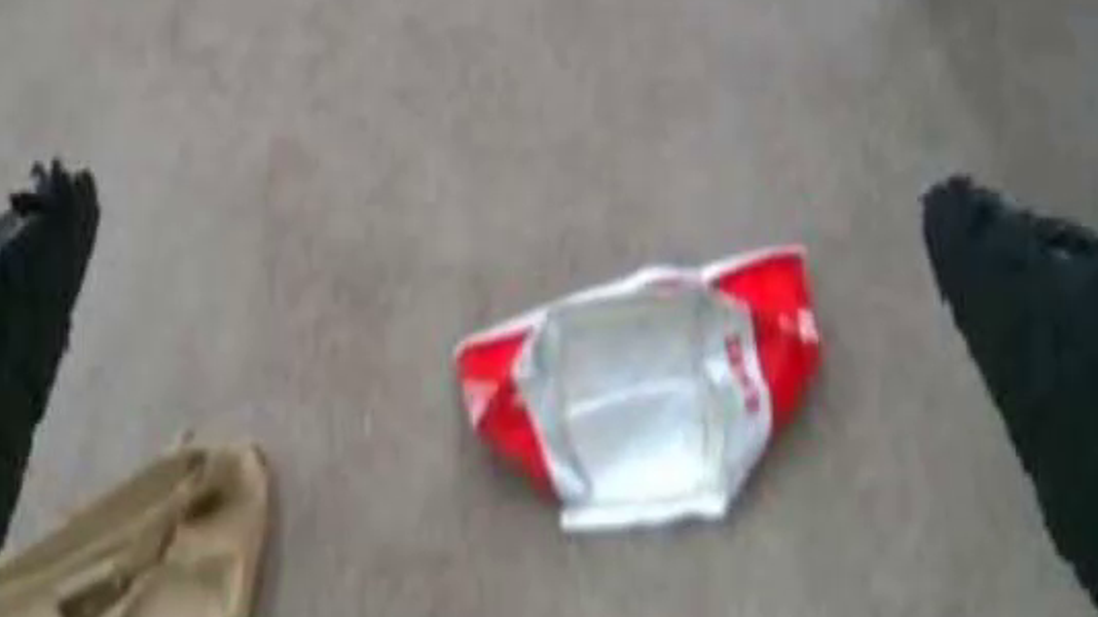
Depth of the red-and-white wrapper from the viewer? About 41.3 cm.
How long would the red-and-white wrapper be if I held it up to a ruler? About 14.3 cm.
